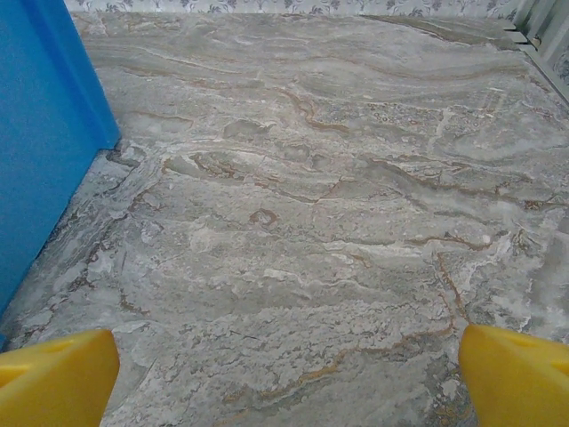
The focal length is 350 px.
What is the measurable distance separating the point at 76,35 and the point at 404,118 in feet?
0.698

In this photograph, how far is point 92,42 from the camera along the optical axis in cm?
31.6

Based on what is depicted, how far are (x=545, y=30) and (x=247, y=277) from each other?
1.389 feet

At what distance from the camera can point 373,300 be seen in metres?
0.168

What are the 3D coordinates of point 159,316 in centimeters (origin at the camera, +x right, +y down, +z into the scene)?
(-5.9, 4.8, 16.1)

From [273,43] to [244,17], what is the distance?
0.061 meters

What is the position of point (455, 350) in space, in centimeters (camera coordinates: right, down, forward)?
(7.6, 6.1, 15.4)

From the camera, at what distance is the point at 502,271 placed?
0.585ft

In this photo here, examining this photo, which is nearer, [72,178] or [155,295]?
[155,295]

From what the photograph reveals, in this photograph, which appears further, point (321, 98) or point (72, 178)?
point (321, 98)

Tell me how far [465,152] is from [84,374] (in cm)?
24.0

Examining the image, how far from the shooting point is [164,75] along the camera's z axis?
28.4 cm

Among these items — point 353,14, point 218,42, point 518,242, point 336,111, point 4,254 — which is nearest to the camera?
point 4,254

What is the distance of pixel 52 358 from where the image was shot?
7.4cm

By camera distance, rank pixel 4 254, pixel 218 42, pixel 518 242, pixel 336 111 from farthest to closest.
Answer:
pixel 218 42, pixel 336 111, pixel 518 242, pixel 4 254

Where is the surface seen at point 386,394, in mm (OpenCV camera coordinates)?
(42, 75, 143)

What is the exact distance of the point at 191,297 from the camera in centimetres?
16.7

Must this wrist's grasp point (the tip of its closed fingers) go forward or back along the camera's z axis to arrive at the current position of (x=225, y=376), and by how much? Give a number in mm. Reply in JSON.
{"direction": "forward", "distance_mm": 53}

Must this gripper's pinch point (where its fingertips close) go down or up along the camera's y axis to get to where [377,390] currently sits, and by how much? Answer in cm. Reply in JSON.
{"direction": "down", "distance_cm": 3.8}

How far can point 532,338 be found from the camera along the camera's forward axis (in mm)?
81

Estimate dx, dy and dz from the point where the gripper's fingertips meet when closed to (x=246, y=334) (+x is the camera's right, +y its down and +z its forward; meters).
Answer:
(-0.019, 0.019, 0.063)

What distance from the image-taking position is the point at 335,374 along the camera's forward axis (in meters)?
0.147

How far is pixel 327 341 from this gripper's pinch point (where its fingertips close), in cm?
6.8

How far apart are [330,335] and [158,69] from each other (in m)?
0.253

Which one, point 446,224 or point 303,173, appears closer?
point 446,224

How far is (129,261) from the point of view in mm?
179

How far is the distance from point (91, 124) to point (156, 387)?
0.522 ft
